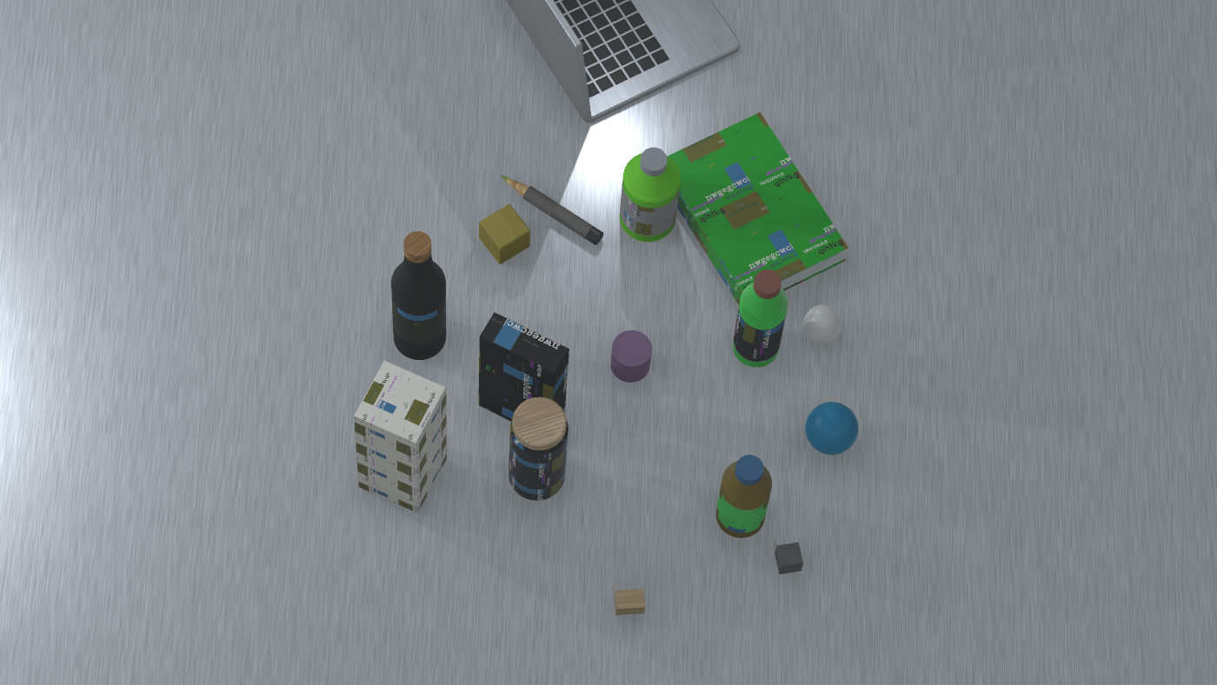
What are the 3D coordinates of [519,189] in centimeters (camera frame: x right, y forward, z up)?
(-10.3, 390.5, 17.6)

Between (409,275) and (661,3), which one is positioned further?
(661,3)

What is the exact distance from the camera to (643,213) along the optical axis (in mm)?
3835

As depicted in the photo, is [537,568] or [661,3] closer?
[537,568]

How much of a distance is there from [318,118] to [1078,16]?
91.8 cm

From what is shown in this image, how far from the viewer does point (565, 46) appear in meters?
3.83

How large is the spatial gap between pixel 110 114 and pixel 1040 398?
112.6cm

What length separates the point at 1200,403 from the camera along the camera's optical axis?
3.84 meters

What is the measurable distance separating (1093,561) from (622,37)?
83.6 centimetres

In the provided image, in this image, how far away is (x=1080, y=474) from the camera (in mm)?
3793

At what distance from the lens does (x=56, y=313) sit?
382.7 cm

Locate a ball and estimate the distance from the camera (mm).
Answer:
(831, 428), 3743 mm

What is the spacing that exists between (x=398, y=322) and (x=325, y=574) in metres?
0.29

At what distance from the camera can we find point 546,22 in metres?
3.86

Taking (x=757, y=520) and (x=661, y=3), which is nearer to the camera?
(x=757, y=520)

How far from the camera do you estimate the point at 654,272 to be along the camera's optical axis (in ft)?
12.73

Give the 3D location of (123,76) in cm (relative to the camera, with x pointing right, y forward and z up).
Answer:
(-57.0, 396.2, 31.2)

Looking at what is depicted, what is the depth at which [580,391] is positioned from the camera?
3.81 metres
